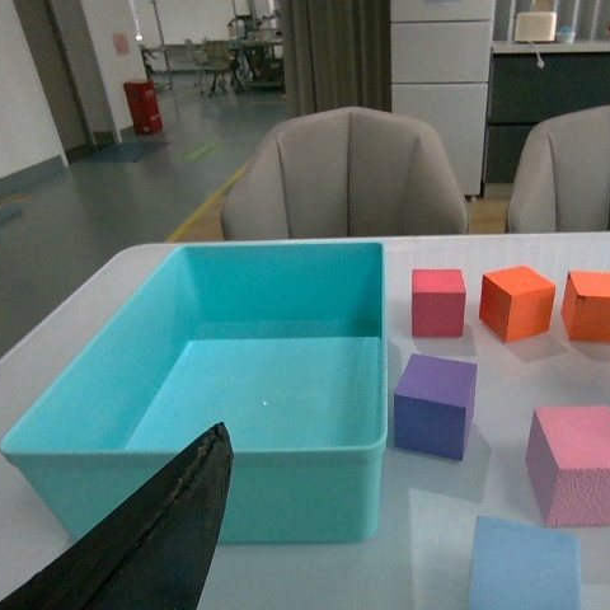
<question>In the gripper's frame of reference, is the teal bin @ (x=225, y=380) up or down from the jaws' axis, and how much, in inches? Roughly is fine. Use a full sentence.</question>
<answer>The TCP, moving up or down in the end effector's frame to center on the teal bin @ (x=225, y=380), needs to go 10 inches down.</answer>
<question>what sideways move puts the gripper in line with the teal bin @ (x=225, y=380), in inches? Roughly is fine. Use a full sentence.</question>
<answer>The TCP must translate sideways to align with the teal bin @ (x=225, y=380), by 6 inches left.</answer>
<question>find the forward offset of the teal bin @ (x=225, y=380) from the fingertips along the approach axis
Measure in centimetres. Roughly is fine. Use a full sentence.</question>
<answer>The approach depth from the fingertips to the teal bin @ (x=225, y=380) is about 33 centimetres.</answer>
